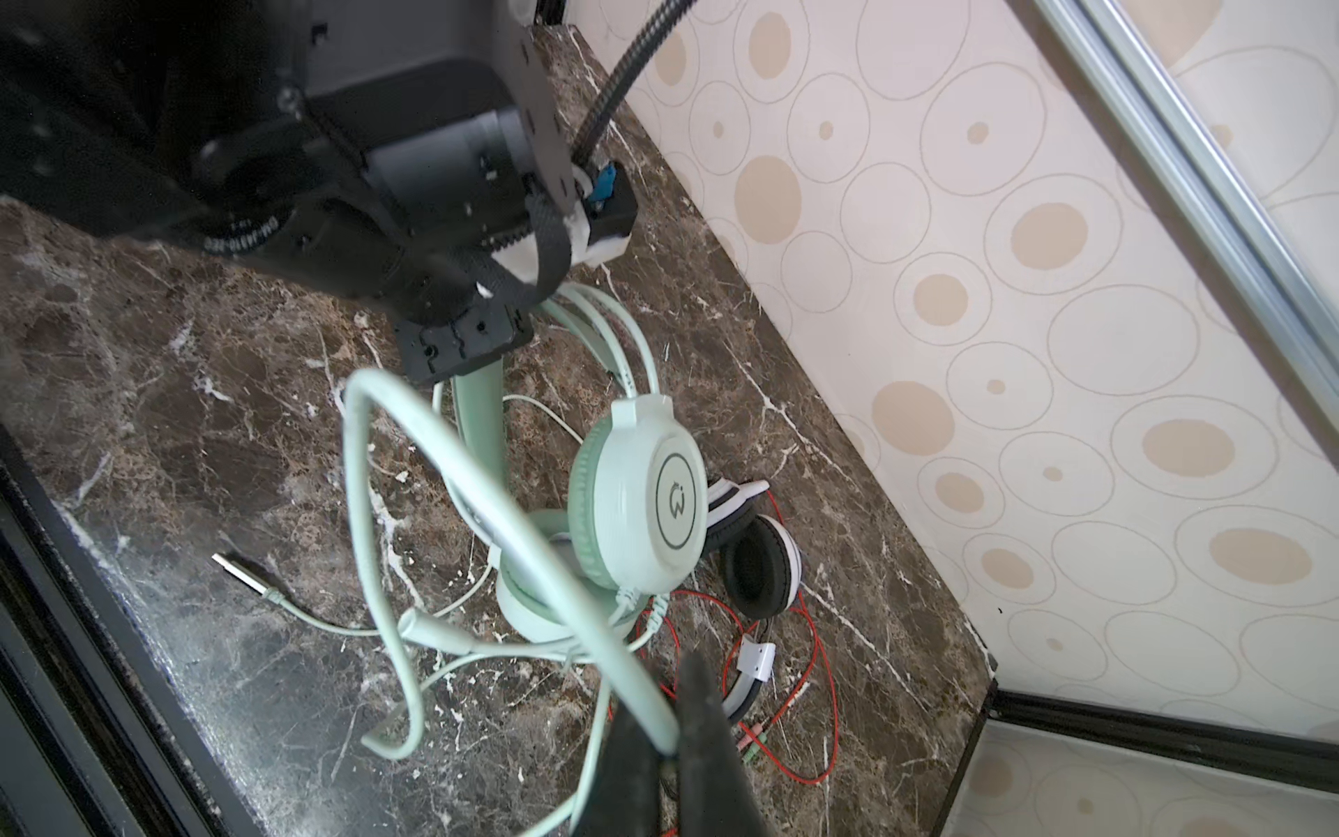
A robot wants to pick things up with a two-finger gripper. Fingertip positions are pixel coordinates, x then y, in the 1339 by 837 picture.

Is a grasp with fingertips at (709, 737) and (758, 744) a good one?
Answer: No

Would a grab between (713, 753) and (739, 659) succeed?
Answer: No

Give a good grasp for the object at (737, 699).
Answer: [[723, 669], [771, 682]]

